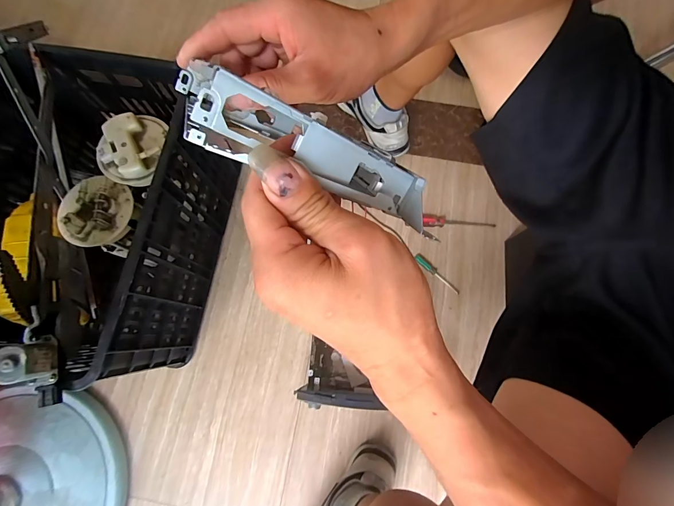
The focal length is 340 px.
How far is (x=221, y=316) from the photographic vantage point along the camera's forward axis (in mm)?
712

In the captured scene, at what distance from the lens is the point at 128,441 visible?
25.36 inches

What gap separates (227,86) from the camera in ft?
0.472

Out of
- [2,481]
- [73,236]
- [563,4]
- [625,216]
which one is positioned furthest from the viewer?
[2,481]

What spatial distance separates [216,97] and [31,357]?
37.7 cm

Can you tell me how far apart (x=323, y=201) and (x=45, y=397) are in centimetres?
44.8

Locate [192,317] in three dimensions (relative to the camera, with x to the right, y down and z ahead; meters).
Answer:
(-0.288, 0.129, 0.679)

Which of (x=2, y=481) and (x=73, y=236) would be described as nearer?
(x=73, y=236)

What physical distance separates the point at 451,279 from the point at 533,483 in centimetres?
58.2

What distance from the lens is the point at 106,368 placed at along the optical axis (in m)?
0.450

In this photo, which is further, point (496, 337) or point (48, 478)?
point (48, 478)

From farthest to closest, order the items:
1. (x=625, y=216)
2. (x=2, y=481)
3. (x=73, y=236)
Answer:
(x=2, y=481)
(x=73, y=236)
(x=625, y=216)

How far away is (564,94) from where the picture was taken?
14.90 inches

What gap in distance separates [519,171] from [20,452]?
0.938 metres

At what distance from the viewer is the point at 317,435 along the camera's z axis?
66.7 cm

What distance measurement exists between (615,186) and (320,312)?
40.4 centimetres

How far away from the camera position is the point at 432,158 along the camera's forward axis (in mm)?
790

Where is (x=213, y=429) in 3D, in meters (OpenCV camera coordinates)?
(-0.236, 0.337, 0.651)

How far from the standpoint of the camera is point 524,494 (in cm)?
16.1

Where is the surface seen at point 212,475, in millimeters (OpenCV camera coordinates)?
(-231, 412, 631)

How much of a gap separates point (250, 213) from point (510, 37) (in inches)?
14.08

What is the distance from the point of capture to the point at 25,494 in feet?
1.909

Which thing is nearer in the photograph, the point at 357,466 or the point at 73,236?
the point at 73,236
